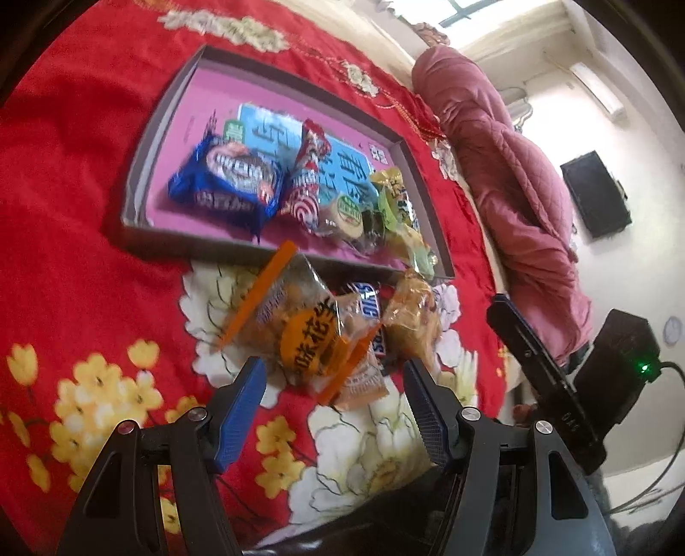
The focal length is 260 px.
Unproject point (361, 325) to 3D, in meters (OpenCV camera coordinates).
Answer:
(0.014, 0.018, 0.148)

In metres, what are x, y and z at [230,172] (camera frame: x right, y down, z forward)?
(-0.063, -0.072, 0.137)

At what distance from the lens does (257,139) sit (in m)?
0.191

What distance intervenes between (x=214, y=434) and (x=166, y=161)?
164 millimetres

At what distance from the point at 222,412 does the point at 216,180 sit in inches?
4.74

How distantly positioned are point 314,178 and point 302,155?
0.025 m

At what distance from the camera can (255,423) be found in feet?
0.421

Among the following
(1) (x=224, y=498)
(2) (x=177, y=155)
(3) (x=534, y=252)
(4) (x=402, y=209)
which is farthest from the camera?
(3) (x=534, y=252)

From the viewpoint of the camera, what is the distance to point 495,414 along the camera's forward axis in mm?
332

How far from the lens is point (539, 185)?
529mm

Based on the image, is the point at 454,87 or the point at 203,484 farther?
the point at 454,87

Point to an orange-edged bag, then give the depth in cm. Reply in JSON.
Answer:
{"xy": [300, 329], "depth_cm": 13.5}

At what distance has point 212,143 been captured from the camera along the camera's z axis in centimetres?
13.6

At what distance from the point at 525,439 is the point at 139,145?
0.700 ft

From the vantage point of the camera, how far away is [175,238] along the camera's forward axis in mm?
105

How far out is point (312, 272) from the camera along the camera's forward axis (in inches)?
5.45

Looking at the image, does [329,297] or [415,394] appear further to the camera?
[329,297]

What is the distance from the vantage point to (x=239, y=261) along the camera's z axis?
5.53 inches
